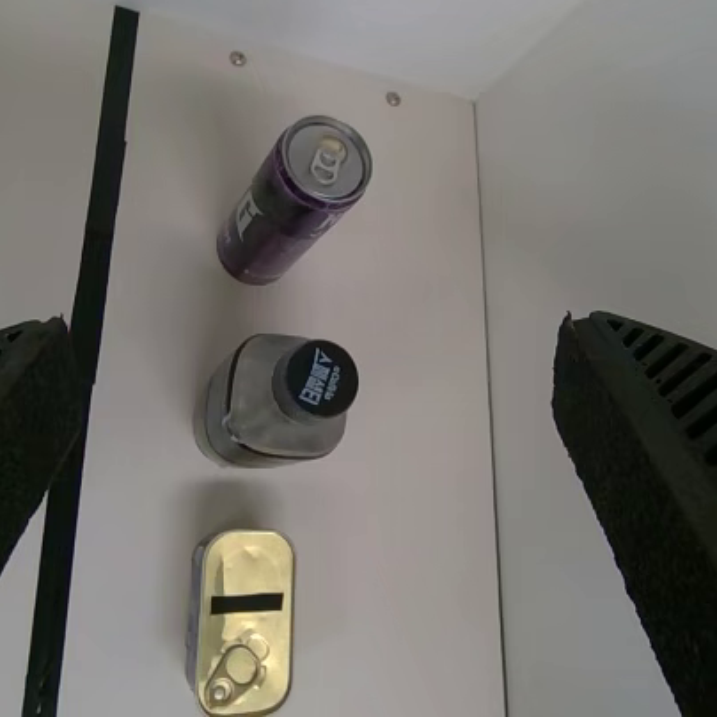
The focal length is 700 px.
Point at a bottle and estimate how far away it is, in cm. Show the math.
Location: (277, 401)
Edges: (270, 465), (283, 336)
Size in pixels = √((283 − 270)² + (465 − 336)²) = 130 px
Real size ≈ 6.9 cm
Distance from the camera = focal length × real size ÷ size in pixels = 700 × 6.9 ÷ 130 = 37.2 cm
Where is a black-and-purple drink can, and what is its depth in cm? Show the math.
Location: (316, 171)
Edges: (260, 169), (324, 233)
Size in pixels = √((324 − 260)² + (233 − 169)²) = 91 px
Real size ≈ 5.3 cm
Distance from the camera = focal length × real size ÷ size in pixels = 700 × 5.3 ÷ 91 = 40.8 cm
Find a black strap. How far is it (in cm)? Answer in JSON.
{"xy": [48, 638], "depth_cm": 39.8}
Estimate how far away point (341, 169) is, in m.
0.396
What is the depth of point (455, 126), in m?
0.640
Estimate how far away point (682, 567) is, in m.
0.071
